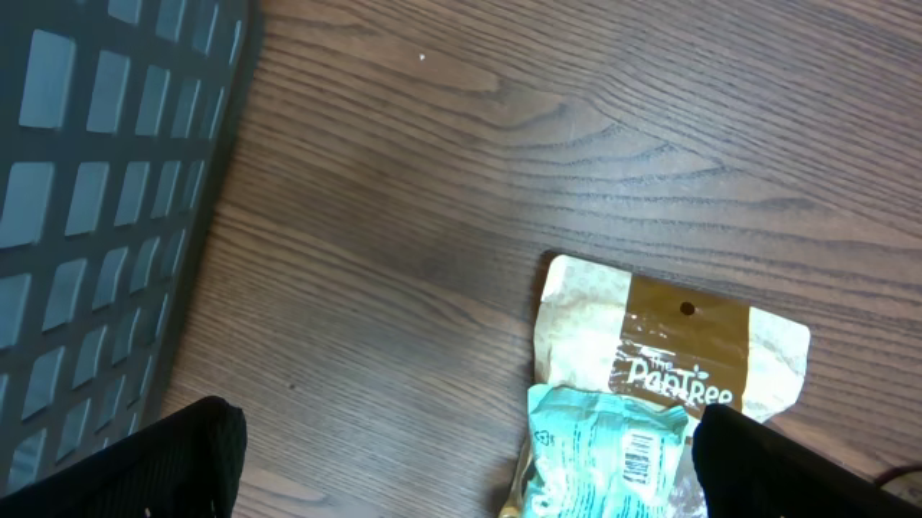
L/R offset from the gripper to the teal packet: Right by 2.9in
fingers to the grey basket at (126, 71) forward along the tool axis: 3.6in
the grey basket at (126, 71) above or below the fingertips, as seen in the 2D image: Above
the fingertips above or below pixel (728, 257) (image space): Below
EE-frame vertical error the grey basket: Up by 2.4in
